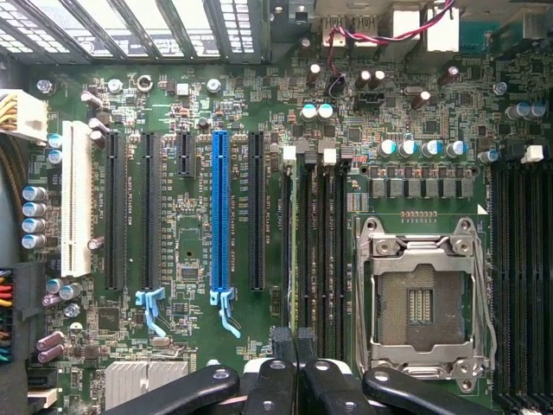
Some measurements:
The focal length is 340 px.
- distance between the surface at (188,104) and the empty processor socket at (422,299): 18 centimetres.
- the empty processor socket at (422,299) depth from viewpoint: 20 centimetres.
- estimated depth of the surface at (402,370): 19 centimetres.
- 3D distance between the surface at (534,341) and the surface at (336,189): 15 centimetres.
- the surface at (188,104) distance from viewpoint: 20 centimetres.
- camera-to-surface at (336,189) distance: 20 centimetres.
- the surface at (539,222) depth estimate: 20 centimetres.
